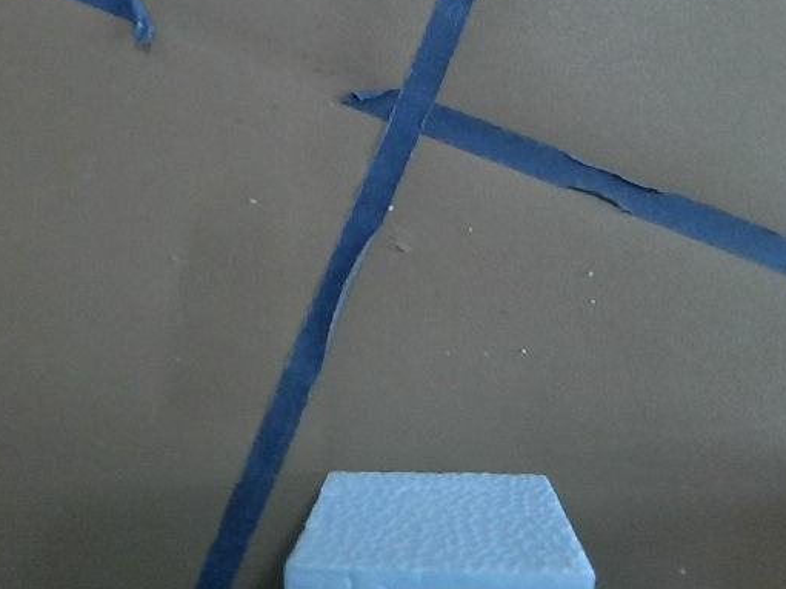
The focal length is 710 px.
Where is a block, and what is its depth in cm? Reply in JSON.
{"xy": [394, 531], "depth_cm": 15.6}
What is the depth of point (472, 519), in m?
0.16
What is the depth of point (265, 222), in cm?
20.4
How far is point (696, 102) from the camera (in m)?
0.20
